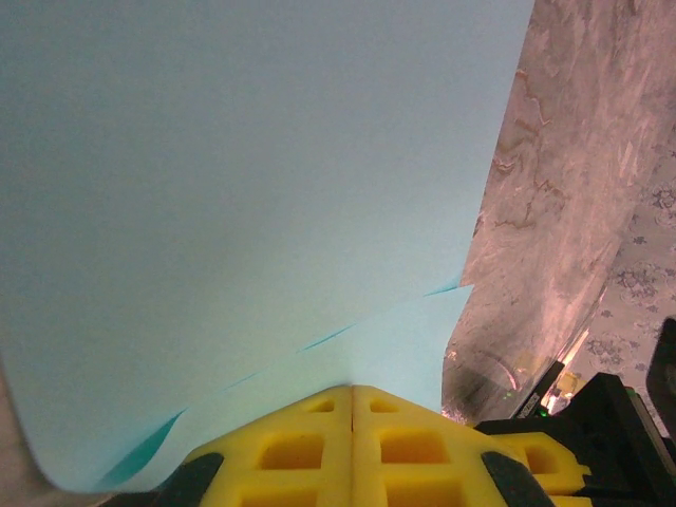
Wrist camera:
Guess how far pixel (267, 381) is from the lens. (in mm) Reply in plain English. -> The camera sees pixel (267, 381) at a depth of 72 mm.
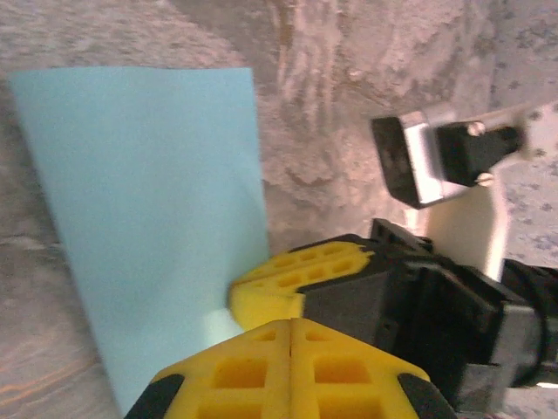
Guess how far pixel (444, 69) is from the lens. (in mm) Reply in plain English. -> The camera sees pixel (444, 69) at a depth of 303 mm.
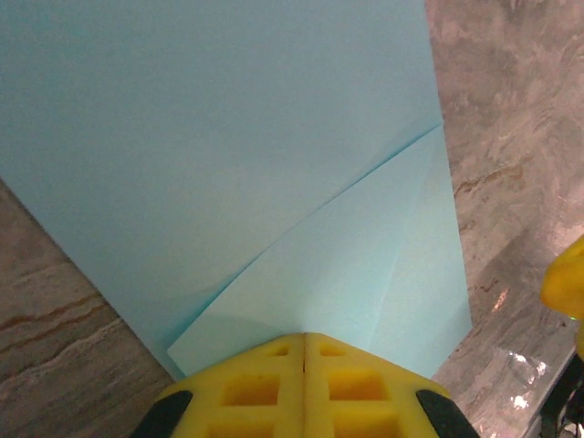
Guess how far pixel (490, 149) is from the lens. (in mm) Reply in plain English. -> The camera sees pixel (490, 149) at a depth of 128 mm.
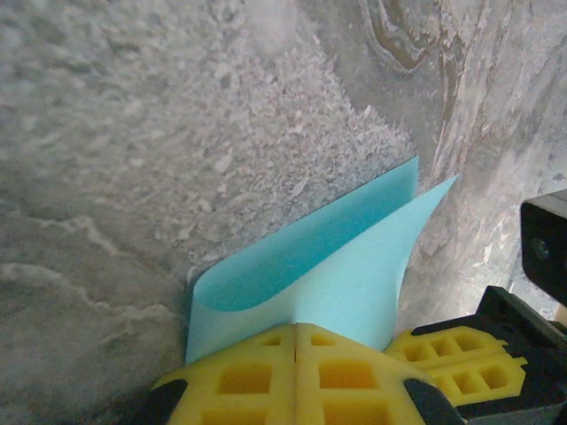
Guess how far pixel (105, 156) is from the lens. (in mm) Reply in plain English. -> The camera sees pixel (105, 156) at a depth of 46 mm.
